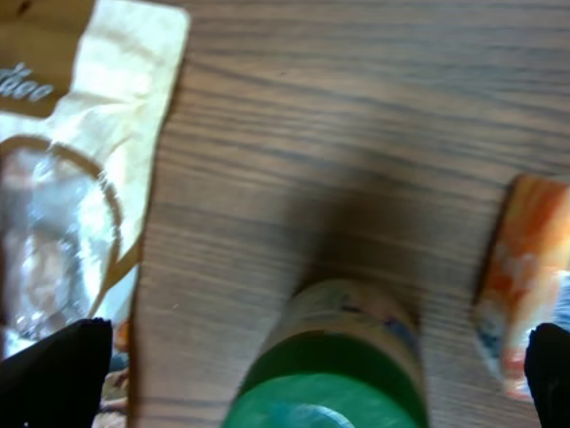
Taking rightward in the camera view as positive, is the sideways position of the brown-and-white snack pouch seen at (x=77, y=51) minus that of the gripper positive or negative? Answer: negative
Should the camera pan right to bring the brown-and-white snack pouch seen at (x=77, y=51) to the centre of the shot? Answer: no
